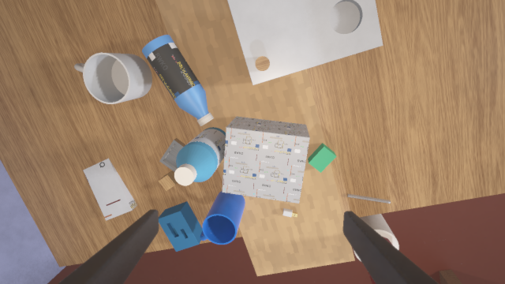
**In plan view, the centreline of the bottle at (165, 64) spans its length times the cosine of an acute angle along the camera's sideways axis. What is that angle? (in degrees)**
58

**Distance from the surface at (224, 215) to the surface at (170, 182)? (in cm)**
15.5

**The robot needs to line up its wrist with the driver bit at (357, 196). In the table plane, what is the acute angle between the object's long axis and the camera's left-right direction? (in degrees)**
6

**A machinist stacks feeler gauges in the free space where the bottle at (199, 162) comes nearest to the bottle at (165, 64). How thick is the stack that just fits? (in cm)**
1.2

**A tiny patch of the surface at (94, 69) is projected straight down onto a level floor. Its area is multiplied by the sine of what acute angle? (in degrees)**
0

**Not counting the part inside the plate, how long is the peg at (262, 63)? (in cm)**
1.1

